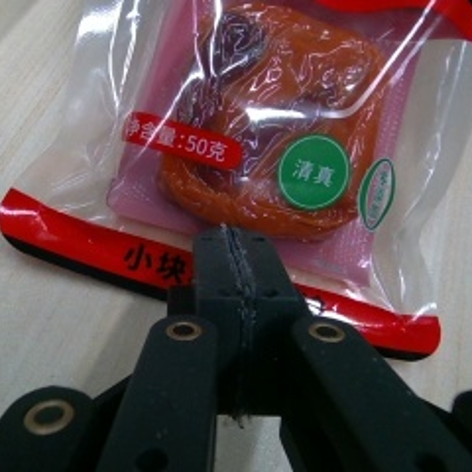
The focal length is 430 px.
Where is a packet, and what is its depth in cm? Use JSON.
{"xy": [270, 117], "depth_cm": 11.4}
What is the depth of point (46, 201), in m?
0.118
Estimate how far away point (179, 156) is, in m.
0.112
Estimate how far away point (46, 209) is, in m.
0.114
